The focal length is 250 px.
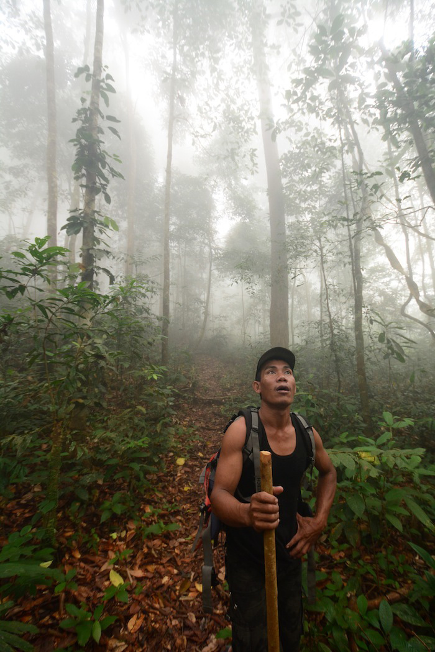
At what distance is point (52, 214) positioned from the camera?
991cm

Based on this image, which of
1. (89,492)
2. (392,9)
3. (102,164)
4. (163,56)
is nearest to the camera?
(89,492)

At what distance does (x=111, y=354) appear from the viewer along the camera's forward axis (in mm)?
3760

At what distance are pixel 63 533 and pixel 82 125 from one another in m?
7.76

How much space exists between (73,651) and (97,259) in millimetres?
5753

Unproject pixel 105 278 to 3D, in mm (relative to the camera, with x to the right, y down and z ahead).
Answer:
(-15562, -6632, 35125)

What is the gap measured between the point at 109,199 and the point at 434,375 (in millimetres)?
12370

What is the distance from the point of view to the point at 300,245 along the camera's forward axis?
31.4 feet

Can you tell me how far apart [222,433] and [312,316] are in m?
22.0

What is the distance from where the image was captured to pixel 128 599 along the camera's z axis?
262cm

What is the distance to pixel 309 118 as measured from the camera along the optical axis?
8266 mm

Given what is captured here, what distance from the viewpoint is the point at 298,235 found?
10820 millimetres

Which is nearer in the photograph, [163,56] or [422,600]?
[422,600]

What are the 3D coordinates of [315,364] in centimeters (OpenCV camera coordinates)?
(436, 173, 1123)

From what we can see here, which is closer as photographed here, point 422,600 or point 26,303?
point 422,600

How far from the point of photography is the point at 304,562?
2.86 metres

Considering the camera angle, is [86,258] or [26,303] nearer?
[86,258]

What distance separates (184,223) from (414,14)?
50.5 ft

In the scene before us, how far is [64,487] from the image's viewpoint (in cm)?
362

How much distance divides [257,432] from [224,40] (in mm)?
19198

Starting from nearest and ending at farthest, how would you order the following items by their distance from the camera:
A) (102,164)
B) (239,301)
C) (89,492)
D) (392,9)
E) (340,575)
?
(340,575) → (89,492) → (102,164) → (392,9) → (239,301)

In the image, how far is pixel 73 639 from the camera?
218 cm

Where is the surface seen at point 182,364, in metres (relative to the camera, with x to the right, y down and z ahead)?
(-1.64, 1.81, 11.73)
